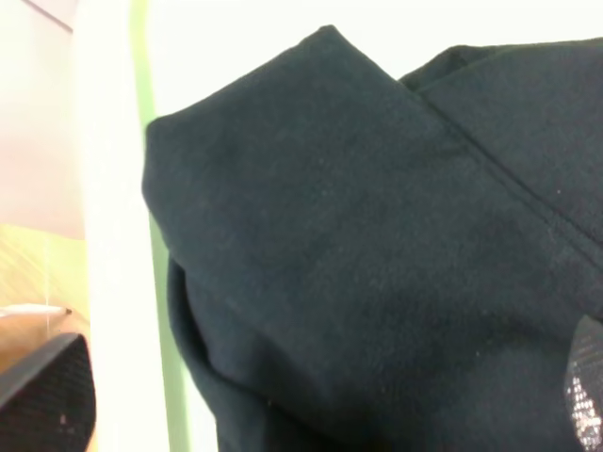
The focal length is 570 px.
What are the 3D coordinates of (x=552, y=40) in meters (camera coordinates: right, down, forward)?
(0.094, -0.068, 0.216)

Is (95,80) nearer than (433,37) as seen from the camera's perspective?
No

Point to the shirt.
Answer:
(377, 245)

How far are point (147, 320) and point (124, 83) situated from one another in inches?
4.64

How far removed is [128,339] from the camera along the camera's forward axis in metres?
0.256

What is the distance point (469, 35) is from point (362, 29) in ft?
0.147

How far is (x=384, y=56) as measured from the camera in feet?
0.784

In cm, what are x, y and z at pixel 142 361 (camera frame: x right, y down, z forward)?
(-6.9, 6.0, 25.0)

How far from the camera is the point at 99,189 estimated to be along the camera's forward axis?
278 mm

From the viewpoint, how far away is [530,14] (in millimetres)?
221

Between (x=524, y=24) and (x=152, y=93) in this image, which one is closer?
(x=524, y=24)

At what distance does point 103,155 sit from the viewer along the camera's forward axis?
281mm

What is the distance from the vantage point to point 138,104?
279 millimetres

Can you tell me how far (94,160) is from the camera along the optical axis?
282 millimetres

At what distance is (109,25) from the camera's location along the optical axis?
11.63 inches

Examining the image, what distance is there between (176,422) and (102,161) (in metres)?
0.128
